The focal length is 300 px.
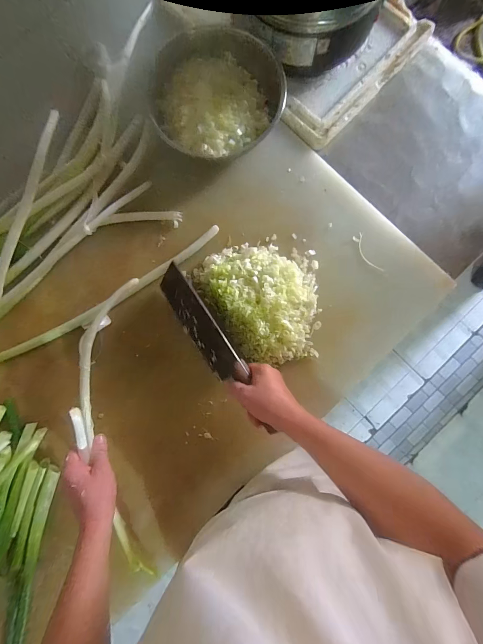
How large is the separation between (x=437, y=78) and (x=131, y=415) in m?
0.85

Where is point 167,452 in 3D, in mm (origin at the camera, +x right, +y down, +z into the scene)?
(-131, 230, 536)

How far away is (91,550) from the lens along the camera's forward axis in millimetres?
401

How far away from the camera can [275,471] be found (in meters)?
0.48

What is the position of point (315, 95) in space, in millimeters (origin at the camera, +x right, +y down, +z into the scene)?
(139, -427, 574)

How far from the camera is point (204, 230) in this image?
0.57 meters

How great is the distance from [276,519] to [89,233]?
1.686 ft

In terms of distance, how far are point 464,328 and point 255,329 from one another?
1213 millimetres

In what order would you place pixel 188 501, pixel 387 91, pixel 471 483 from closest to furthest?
1. pixel 188 501
2. pixel 387 91
3. pixel 471 483

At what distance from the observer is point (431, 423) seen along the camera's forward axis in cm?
126.4

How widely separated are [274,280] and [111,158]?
1.223 ft

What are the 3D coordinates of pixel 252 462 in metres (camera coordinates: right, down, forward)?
(0.019, 0.245, 0.531)

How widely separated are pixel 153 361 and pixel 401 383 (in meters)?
1.14

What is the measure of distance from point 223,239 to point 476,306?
1.27m

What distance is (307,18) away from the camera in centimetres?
49.2

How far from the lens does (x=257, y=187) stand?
577 mm

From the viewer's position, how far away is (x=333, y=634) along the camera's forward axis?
0.19m

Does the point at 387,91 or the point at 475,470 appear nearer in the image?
the point at 387,91

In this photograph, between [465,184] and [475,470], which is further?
[475,470]

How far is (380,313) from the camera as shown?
0.57 m

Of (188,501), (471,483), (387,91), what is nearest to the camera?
(188,501)

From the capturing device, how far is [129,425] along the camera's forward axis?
543mm

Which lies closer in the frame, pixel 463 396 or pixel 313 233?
pixel 313 233
